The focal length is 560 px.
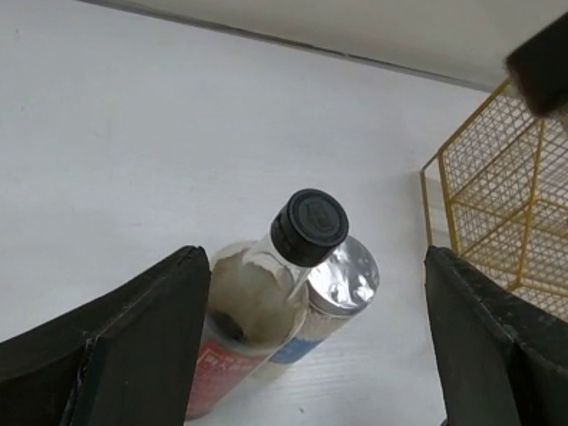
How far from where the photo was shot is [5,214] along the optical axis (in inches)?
18.01

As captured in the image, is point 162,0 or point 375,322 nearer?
point 375,322

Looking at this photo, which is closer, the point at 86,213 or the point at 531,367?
the point at 531,367

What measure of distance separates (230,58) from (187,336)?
570 mm

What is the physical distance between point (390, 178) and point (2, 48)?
42.1 centimetres

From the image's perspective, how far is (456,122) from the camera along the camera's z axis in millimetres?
775

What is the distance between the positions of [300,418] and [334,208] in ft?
0.865

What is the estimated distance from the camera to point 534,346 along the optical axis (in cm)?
7.7

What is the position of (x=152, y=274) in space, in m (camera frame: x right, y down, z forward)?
(-0.027, 0.013, 0.121)

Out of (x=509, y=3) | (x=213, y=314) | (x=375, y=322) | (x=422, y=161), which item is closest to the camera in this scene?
(x=213, y=314)

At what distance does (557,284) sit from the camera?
674mm

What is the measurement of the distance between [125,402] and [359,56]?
75.3cm

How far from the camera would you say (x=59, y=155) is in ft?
1.655

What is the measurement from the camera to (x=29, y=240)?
0.455 meters

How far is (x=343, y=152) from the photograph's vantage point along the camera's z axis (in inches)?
25.56

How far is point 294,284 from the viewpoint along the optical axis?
0.291 meters

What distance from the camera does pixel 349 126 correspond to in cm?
67.8

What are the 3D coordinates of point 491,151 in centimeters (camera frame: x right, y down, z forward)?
(27.6, -8.2, 72.2)

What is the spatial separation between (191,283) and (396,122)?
2.045 feet

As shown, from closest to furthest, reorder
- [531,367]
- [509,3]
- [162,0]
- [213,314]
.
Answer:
[531,367] < [213,314] < [162,0] < [509,3]

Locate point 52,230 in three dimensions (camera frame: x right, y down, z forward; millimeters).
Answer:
(-183, 13, 466)

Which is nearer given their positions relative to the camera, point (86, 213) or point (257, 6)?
point (86, 213)

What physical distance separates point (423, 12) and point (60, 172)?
0.511m
